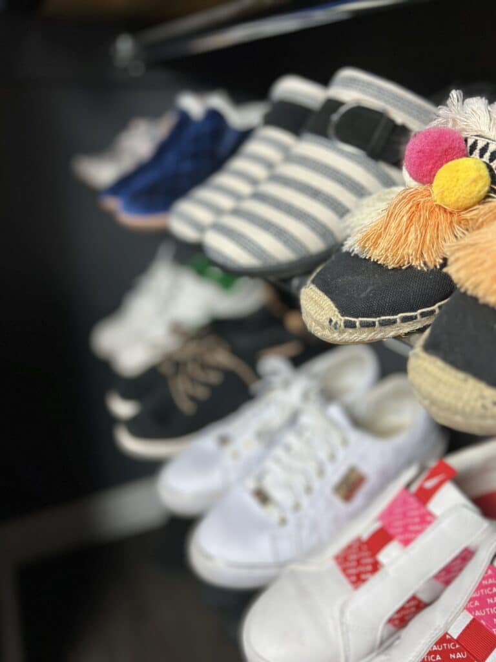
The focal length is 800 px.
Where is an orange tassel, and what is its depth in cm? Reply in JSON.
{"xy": [413, 231], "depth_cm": 46.2}
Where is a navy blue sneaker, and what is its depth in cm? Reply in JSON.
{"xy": [188, 161], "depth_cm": 75.7}
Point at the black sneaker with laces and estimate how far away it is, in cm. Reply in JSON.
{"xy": [205, 381], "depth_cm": 90.9}
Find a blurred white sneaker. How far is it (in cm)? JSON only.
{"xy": [313, 484], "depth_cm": 68.2}
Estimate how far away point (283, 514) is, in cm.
68.6
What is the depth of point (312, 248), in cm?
56.8
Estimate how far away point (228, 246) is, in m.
0.58
